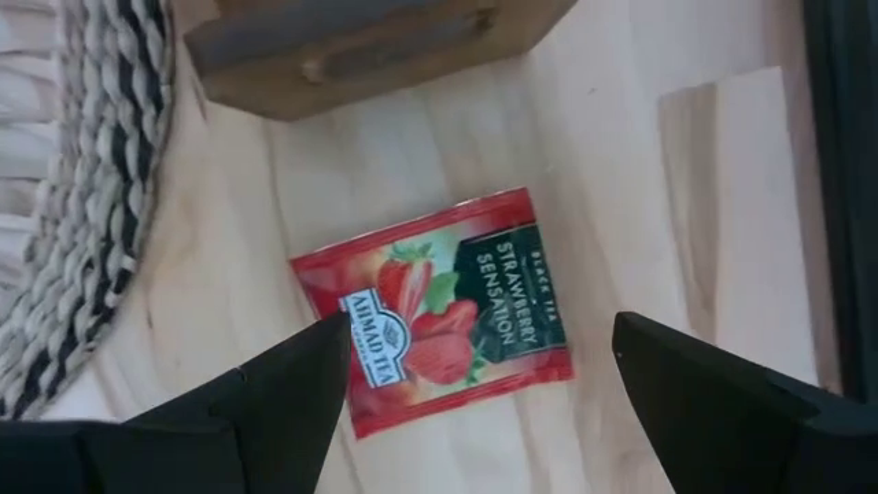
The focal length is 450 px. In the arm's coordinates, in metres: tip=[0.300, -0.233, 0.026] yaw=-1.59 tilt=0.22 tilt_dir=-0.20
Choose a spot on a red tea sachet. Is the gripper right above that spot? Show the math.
Red tea sachet: pixel (442, 312)
Going straight down, the gripper lands at: (471, 296)
Offset right in the image ≈ -0.009 m
Offset up in the image ≈ -0.005 m
Image right, in the arm's axes = (cos(yaw), sin(yaw)) = (cos(-1.59), sin(-1.59)) = (-0.019, -1.000)
Image up, in the arm's axes = (-sin(yaw), cos(yaw)) = (1.000, -0.019)
Move = offset right × image right + offset up × image up = -0.009 × (-0.019, -1.000) + (-0.005) × (1.000, -0.019) = (-0.005, 0.009) m
Goal = tip + move = (0.300, -0.233) + (-0.005, 0.009) = (0.295, -0.224) m
Distance to move = √((-0.005)² + 0.009²) = 0.010 m
Lined up (within 0.02 m)? 0.010 < 0.02, so yes
